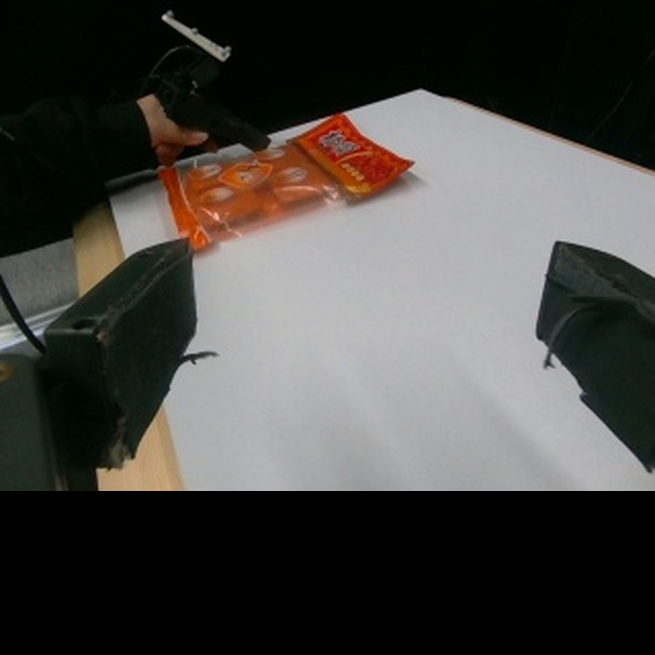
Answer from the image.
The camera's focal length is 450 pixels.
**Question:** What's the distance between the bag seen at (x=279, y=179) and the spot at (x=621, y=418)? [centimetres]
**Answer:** 43.6

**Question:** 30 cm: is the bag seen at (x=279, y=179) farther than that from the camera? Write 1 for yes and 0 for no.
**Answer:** 1

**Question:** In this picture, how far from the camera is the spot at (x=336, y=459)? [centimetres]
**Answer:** 25.0

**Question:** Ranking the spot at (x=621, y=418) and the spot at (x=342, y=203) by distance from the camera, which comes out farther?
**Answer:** spot at (x=342, y=203)

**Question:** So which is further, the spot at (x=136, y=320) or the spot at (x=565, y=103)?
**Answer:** spot at (x=565, y=103)

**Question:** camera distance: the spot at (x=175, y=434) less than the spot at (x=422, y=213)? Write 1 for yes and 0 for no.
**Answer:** 1

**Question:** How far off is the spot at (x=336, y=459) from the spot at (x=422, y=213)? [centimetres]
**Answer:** 25.7

